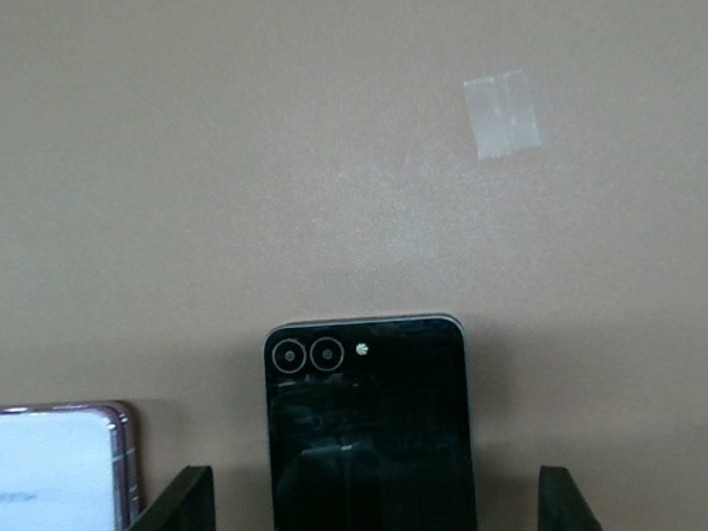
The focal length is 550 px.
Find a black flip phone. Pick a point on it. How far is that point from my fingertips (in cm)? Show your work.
Where the fingertips would meet: pixel (377, 479), depth ≈ 16.4 cm
Black flip phone: pixel (365, 393), depth ≈ 18.2 cm
Forward = object depth − fingertip depth = 18.2 − 16.4 = 1.8 cm
Right of the fingertips ≈ -0.5 cm
Down from the fingertips ≈ -2.2 cm
Straight-line distance = √(forward² + right² + down²) = √(1.8² + (-0.5)² + (-2.2)²) = 2.9 cm
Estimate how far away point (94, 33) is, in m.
0.207
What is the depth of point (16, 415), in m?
0.197
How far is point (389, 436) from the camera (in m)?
0.182
